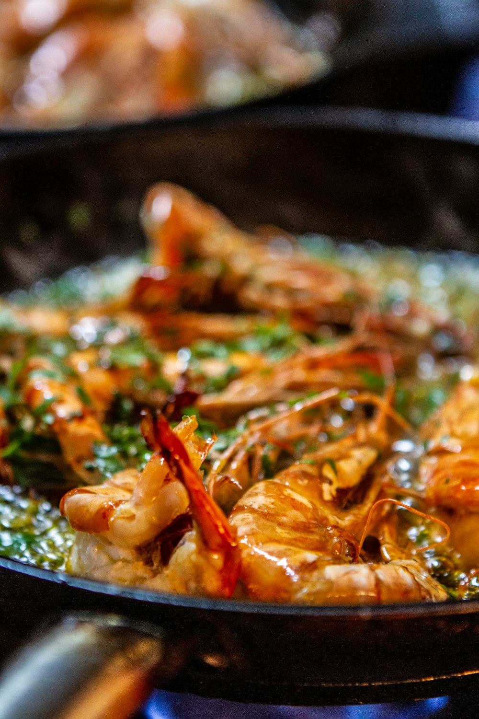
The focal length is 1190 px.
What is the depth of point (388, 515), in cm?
40.8
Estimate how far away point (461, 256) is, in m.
0.66
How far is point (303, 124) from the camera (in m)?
0.67
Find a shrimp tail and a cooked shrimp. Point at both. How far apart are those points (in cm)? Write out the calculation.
Shrimp tail: at (201, 504), depth ~ 33.4 cm
Cooked shrimp: at (235, 260), depth ~ 57.7 cm
Difference across the image ~ 8.9 cm
Depth difference = 57.7 - 33.4 = 24.3 cm
Straight-line distance = sqrt(difference across the image**2 + depth difference**2) = sqrt(8.9**2 + 24.3**2) = 25.9 cm
